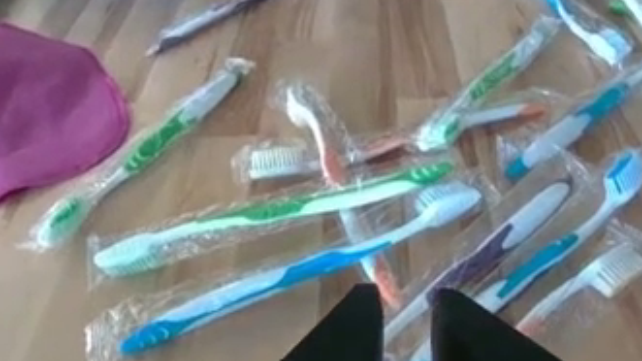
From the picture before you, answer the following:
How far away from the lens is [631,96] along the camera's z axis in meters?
0.39

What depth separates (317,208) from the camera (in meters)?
0.33

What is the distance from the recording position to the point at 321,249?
31.4cm

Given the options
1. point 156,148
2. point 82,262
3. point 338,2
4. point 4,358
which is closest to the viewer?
point 4,358

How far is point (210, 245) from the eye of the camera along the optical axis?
32.6 centimetres

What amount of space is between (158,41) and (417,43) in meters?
0.20

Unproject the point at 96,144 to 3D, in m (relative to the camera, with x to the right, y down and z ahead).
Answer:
(-0.143, -0.022, 0.411)

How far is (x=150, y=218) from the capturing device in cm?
35.3

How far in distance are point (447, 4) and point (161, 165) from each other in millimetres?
270

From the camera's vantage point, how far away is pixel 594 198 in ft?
1.05

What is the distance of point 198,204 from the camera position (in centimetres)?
35.8

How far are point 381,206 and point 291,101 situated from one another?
12.1 cm

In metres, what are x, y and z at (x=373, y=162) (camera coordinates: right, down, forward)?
(0.031, -0.010, 0.368)

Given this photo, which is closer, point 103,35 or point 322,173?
point 322,173

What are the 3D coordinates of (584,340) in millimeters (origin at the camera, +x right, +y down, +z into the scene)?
(114, 69, 262)

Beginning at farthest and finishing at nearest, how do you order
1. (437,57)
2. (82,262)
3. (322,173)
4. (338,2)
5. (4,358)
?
(338,2) → (437,57) → (322,173) → (82,262) → (4,358)

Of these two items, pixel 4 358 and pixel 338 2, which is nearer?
pixel 4 358

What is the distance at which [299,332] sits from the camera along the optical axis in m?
0.28

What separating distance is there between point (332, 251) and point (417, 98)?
0.502 ft

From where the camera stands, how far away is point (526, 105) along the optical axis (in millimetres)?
391

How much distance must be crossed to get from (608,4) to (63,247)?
42.1cm

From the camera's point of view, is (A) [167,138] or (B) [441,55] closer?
(A) [167,138]

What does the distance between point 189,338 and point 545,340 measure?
159 millimetres
